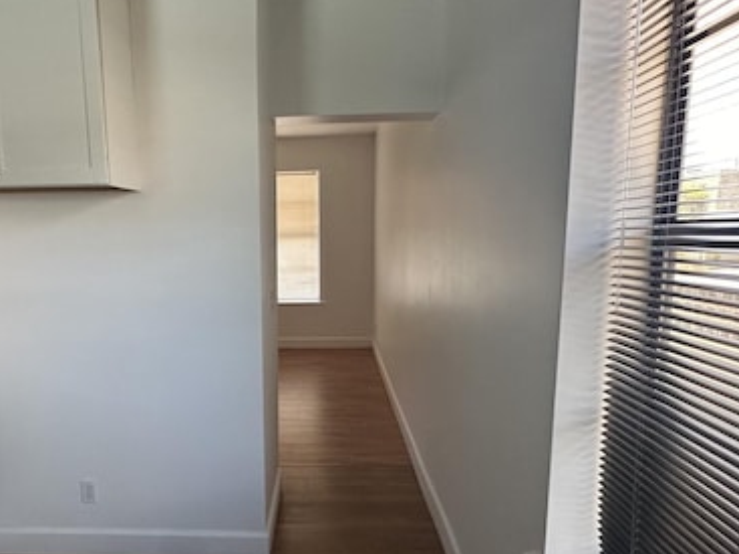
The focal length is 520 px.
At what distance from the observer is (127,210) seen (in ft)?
7.42

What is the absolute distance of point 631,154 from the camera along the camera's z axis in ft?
4.18

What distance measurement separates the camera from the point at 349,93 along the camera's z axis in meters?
2.86

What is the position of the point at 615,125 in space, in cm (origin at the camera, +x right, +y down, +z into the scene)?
(53, -33, 128)

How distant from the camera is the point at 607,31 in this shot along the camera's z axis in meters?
1.28

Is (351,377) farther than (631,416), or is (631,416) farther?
(351,377)

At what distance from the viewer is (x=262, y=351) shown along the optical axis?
240 cm

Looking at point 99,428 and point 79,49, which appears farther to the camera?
point 99,428

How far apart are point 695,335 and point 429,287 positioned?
2.03 metres

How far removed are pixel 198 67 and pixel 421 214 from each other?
1.59 meters

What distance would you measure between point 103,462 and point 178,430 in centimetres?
41

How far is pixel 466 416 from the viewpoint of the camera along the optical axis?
222cm

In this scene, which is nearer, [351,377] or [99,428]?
[99,428]

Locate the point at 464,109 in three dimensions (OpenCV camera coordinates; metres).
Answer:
(0.37, -0.69, 2.33)

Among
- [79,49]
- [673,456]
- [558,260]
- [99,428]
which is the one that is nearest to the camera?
[673,456]

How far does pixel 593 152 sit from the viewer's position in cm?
130

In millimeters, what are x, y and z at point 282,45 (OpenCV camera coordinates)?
(-483, -1212, 2813)

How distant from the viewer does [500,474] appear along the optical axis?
5.81 ft

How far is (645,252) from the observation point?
1.24m

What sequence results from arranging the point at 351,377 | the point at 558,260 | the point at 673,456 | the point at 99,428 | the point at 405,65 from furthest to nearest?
1. the point at 351,377
2. the point at 405,65
3. the point at 99,428
4. the point at 558,260
5. the point at 673,456

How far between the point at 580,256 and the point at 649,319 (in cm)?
20

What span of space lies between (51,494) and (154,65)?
2.08 meters

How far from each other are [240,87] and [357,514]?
227 cm
